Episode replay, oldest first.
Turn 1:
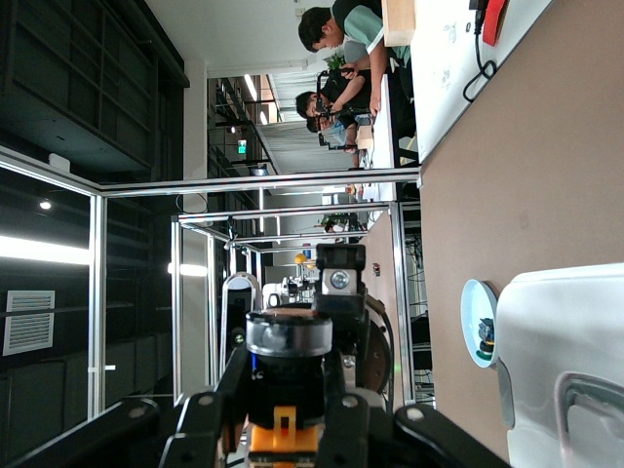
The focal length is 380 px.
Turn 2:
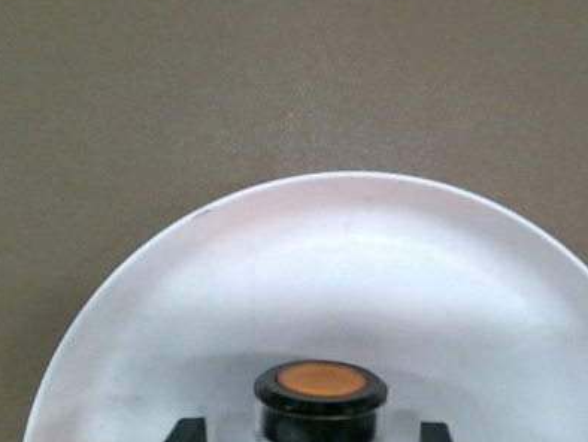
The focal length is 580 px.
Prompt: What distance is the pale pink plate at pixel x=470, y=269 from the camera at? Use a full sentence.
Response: Seen from the camera, the pale pink plate at pixel x=470, y=269 lies at a depth of 163 millimeters.

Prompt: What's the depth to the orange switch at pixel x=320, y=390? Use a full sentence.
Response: The camera is separated from the orange switch at pixel x=320, y=390 by 140 millimeters.

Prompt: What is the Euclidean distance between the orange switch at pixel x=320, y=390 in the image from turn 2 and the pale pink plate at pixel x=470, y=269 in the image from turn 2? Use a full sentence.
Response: The actual distance between the orange switch at pixel x=320, y=390 in the image from turn 2 and the pale pink plate at pixel x=470, y=269 in the image from turn 2 is close to 57 millimeters.

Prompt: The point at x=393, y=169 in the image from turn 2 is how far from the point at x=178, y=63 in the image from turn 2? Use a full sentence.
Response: The distance from the point at x=178, y=63 in the image from turn 2 to the point at x=393, y=169 in the image from turn 2 is 76 millimeters.

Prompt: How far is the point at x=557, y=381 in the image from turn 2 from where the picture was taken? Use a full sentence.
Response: Along the camera's viewing axis, the point at x=557, y=381 in the image from turn 2 is 159 millimeters out.

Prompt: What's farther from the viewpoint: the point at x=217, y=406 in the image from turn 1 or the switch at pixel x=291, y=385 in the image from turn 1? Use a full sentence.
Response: From the camera's viewpoint, the farther of the point at x=217, y=406 in the image from turn 1 and the switch at pixel x=291, y=385 in the image from turn 1 is the switch at pixel x=291, y=385 in the image from turn 1.

